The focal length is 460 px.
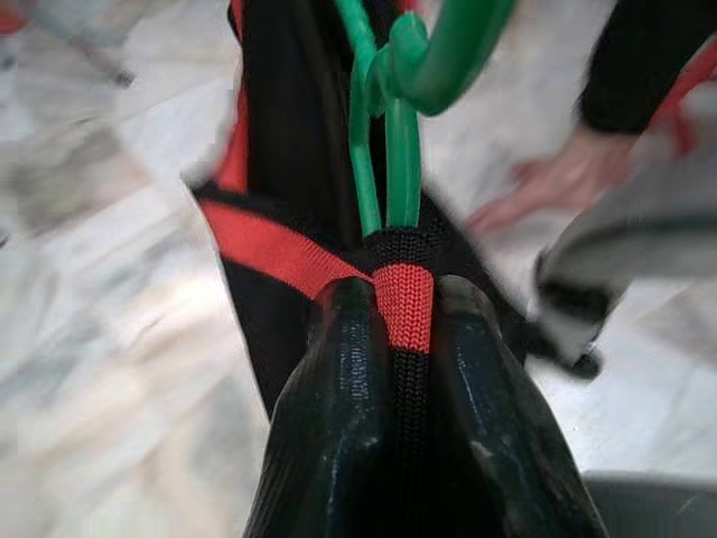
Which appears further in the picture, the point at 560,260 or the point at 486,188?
the point at 486,188

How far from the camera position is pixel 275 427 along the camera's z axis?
0.061 meters

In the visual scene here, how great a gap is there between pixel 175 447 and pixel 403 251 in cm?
92.4

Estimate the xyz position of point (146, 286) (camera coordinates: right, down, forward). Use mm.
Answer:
(-469, 42, 970)

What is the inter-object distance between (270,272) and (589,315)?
0.472 meters

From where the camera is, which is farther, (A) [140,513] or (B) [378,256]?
(A) [140,513]

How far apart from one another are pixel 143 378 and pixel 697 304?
1.088 metres

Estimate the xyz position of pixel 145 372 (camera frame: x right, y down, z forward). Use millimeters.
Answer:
(-442, 214, 908)

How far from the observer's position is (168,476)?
840 millimetres

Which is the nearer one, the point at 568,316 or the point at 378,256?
the point at 378,256

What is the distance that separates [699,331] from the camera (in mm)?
835

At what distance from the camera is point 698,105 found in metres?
0.974

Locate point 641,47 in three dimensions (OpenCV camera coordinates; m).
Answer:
(0.342, -0.270, 0.554)

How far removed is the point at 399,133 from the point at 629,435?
87.7 centimetres

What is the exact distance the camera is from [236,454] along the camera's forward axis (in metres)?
0.839

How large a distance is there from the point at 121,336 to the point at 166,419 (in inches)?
8.11

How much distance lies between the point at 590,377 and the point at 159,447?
31.75 inches

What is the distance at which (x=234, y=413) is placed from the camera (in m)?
0.861

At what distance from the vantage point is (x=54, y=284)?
3.285ft

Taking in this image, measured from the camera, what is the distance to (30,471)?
0.872m

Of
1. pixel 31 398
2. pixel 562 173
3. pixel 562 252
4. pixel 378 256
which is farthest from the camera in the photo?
pixel 31 398

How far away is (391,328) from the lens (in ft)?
0.238

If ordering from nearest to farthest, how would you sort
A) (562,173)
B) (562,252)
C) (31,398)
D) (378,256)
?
(378,256) → (562,252) → (562,173) → (31,398)
